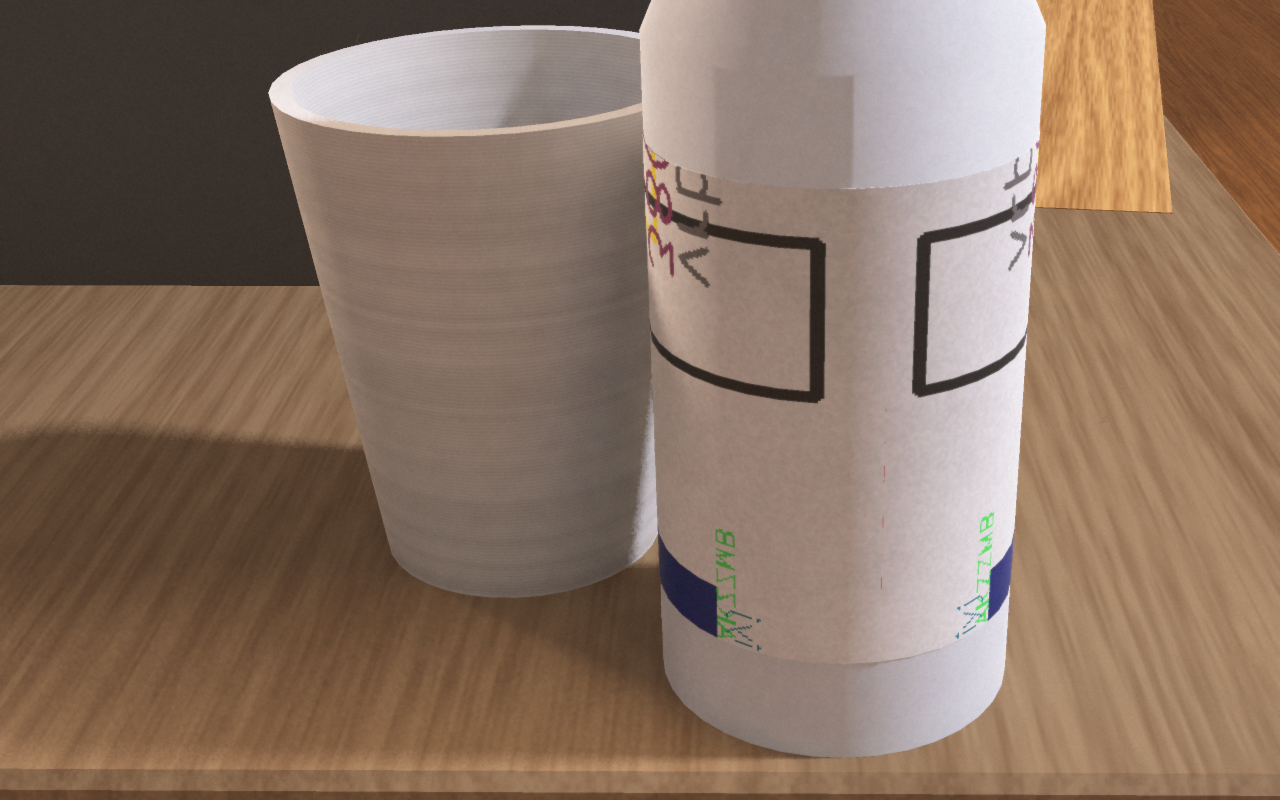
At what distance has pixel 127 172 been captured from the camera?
386 mm

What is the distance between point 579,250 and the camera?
0.773 ft

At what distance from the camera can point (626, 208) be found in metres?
0.237

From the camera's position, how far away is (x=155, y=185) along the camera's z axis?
387 millimetres

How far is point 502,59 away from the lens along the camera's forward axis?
0.281m

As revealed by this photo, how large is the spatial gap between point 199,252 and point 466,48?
0.137 meters

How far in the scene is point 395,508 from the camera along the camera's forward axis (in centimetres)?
26.6

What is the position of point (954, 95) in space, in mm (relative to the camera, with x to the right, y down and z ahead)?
(35, -34, 189)

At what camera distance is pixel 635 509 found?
0.267 metres

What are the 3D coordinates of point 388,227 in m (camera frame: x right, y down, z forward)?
(-0.035, -0.024, 0.233)

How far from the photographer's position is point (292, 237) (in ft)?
1.275

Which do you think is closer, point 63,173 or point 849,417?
point 849,417

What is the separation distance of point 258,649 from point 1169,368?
18.6 centimetres

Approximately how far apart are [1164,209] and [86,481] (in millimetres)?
264

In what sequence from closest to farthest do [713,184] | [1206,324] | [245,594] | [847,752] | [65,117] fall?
[713,184], [847,752], [245,594], [1206,324], [65,117]

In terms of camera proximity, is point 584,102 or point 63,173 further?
point 63,173

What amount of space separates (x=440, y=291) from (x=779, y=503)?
0.195 feet

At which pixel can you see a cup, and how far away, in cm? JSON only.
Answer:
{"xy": [487, 293], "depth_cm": 23.6}
